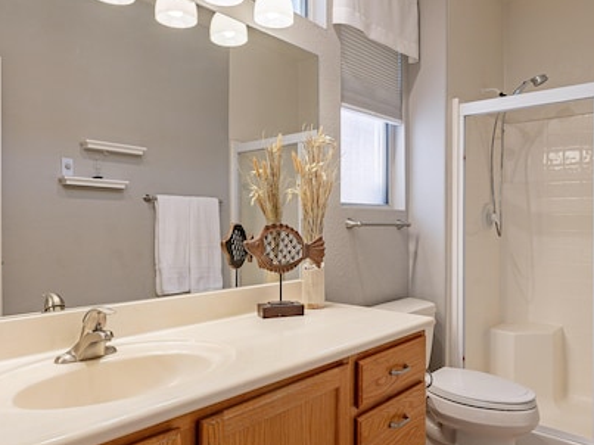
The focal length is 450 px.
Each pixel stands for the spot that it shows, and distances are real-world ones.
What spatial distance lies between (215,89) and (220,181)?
34 cm

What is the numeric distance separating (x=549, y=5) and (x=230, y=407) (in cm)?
316

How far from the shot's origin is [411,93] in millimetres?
2543

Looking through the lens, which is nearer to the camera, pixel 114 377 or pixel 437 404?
pixel 114 377

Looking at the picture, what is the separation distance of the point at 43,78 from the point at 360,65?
1492 mm

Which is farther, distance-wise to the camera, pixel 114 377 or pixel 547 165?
pixel 547 165

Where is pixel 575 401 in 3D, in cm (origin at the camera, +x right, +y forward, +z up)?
(165, 258, -106)

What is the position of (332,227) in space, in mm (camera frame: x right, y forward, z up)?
(170, 2088, -23)

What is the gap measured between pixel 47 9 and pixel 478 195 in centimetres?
227

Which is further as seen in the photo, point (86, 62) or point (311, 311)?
point (311, 311)

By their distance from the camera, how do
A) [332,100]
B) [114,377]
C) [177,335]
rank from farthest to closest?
1. [332,100]
2. [177,335]
3. [114,377]

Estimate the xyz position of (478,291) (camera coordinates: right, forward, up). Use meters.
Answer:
(1.07, 2.59, -0.40)

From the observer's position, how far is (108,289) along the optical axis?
4.42 feet

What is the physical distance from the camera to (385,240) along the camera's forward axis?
238 cm

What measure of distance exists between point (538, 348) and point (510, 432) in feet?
3.54

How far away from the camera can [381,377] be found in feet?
4.44

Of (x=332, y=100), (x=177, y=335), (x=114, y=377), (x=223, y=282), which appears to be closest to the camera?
(x=114, y=377)

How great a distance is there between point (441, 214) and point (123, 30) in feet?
5.78

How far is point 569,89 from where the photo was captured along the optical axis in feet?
6.75

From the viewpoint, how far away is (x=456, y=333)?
244 cm

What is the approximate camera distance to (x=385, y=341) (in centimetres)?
135

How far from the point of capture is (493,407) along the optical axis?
1709mm

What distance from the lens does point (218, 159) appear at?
63.7 inches
